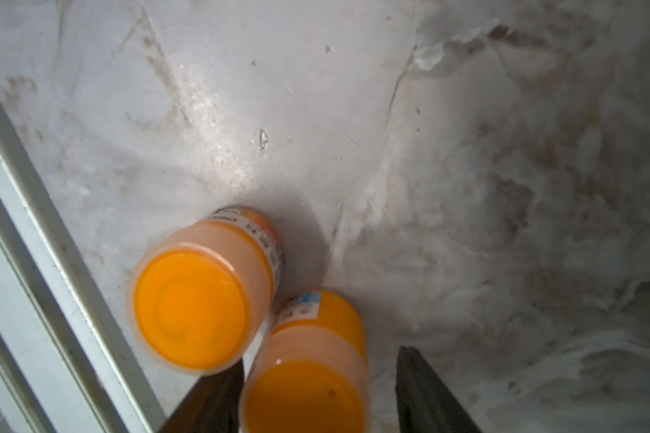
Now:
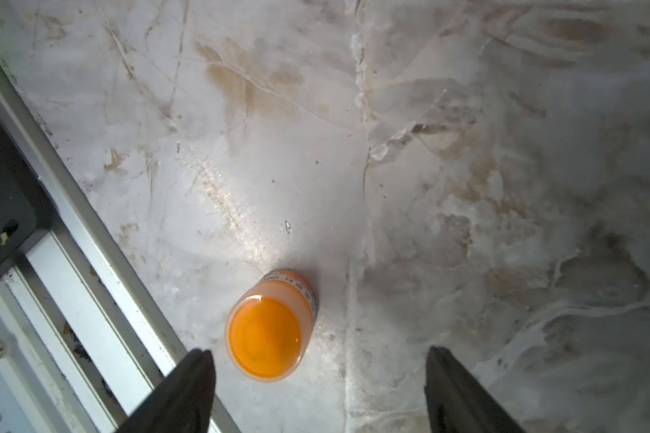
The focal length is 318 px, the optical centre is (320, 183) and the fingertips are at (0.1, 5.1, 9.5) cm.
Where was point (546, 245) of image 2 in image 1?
[628, 254]
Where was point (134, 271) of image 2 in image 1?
[25, 150]
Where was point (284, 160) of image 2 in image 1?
[277, 32]
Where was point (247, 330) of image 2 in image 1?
[166, 291]
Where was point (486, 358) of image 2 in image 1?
[495, 377]
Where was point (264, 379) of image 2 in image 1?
[181, 363]
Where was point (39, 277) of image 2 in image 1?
out of view
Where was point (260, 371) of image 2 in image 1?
[174, 355]
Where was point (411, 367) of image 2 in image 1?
[393, 365]
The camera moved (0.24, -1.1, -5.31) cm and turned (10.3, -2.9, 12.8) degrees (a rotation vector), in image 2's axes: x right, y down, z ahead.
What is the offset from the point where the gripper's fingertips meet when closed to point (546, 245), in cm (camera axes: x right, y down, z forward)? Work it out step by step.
Same point in image 1: (628, 254)
Lens distortion: small
Without the rotation = (628, 254) rotated by (-10.3, 2.9, -12.8) degrees = (690, 242)
Disparity in x = 690 − 546 = 144 px
Pixels from centre = 690 − 320 = 370 px
Depth = (focal length × move right − pixels from centre × move ahead) ÷ disparity = (318 × 0.24 − 370 × (-5.31)) ÷ 144 = (76.32 − (-1964.7)) ÷ 144 = 2041.02 ÷ 144 = 14.2 cm
Right of the camera ≈ 10.1 cm
Down from the camera ≈ 2.6 cm
From the fingertips = (right, down, depth) − fingertips = (10.1, 2.6, 14.2) − (0.1, 5.1, 9.5) = (10.0, -2.5, 4.7) cm
Would closing now pinch that exact spot? no
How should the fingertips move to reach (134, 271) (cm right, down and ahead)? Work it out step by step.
Same point in image 1: (25, 150)
Lens distortion: small
Without the rotation = (25, 150) rotated by (-10.3, 2.9, -12.8) degrees = (56, 270)
Disparity in x = 56 − 134 = -78 px
Pixels from centre = 56 − 320 = -264 px
Depth = (focal length × move right − pixels from centre × move ahead) ÷ disparity = (318 × 0.24 − (-264) × (-5.31)) ÷ (-78) = (76.32 − 1401.84) ÷ (-78) = -1325.52 ÷ (-78) = 17.0 cm
Right of the camera ≈ -10.0 cm
Down from the camera ≈ 4.4 cm
From the fingertips = (right, down, depth) − fingertips = (-10.0, 4.4, 17.0) − (0.1, 5.1, 9.5) = (-10.1, -0.7, 7.5) cm
Would closing now pinch that exact spot? no
